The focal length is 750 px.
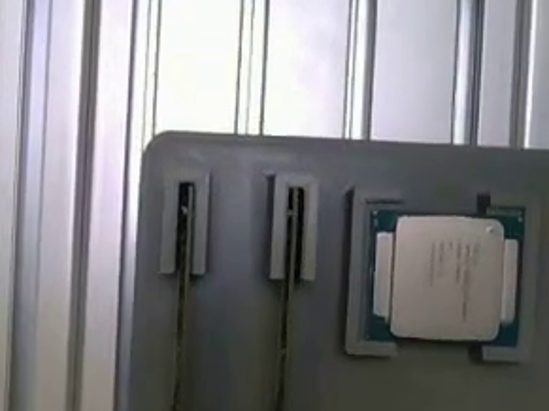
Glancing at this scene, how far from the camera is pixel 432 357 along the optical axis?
27.0 centimetres

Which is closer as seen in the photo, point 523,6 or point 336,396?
point 336,396

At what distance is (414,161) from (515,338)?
0.232 feet

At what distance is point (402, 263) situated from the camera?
257 millimetres

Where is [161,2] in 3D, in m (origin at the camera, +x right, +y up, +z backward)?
(-0.042, 0.074, -0.273)

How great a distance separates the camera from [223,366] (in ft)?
0.859

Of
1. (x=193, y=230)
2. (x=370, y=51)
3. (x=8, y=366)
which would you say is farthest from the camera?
(x=370, y=51)

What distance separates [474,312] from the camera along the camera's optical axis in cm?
25.9

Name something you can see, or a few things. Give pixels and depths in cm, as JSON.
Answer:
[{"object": "silver processor chip", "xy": [442, 276], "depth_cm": 25.8}]

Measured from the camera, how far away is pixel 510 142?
28.3 centimetres

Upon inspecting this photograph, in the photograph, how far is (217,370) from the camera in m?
0.262

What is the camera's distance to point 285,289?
0.263 metres

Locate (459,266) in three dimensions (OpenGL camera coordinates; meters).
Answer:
(0.062, -0.021, -0.259)

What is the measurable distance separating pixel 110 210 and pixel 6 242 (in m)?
0.040

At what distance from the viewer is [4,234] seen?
26.2cm

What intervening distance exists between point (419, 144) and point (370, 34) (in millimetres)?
45

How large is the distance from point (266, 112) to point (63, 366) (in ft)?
0.390

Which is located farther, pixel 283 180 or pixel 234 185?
pixel 234 185
